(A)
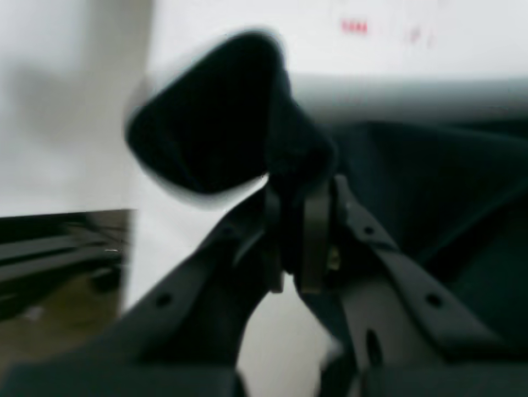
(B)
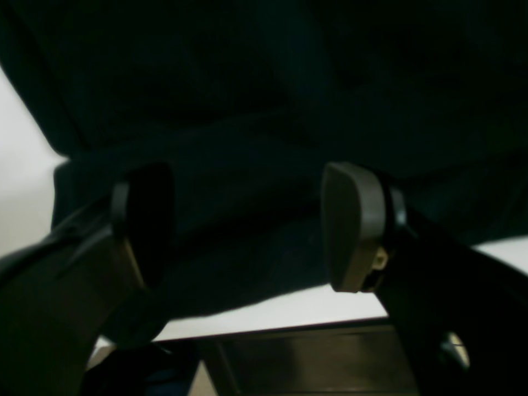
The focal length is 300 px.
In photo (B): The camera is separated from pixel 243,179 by 16.6cm.
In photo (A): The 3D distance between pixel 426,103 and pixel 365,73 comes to 5.0cm.
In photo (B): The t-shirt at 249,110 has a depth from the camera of 15.6cm.
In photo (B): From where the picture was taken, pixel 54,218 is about 19.3cm away.
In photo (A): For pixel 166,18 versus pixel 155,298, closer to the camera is pixel 155,298.
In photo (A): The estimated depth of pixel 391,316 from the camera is 6.3cm.
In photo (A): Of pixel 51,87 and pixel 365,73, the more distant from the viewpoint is pixel 51,87.
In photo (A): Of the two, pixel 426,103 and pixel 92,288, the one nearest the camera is pixel 426,103.
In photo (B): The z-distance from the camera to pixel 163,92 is 15.6cm.
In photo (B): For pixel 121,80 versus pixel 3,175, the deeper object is pixel 3,175.
